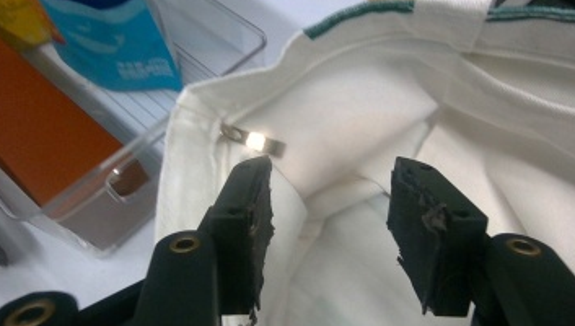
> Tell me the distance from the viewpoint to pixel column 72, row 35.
About 0.229 m.
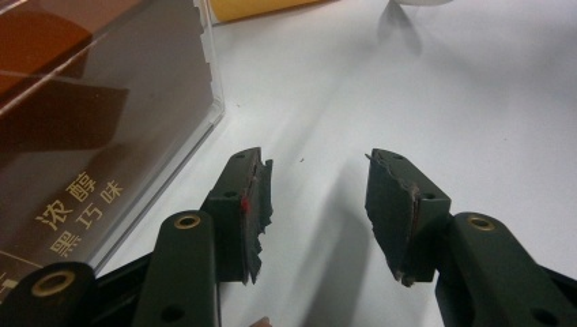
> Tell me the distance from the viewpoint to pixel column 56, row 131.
About 0.068 m.
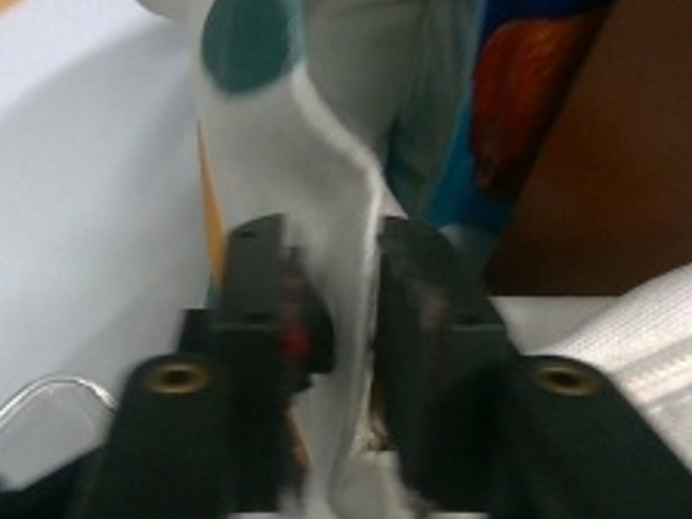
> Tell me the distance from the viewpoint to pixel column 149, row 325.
About 0.209 m.
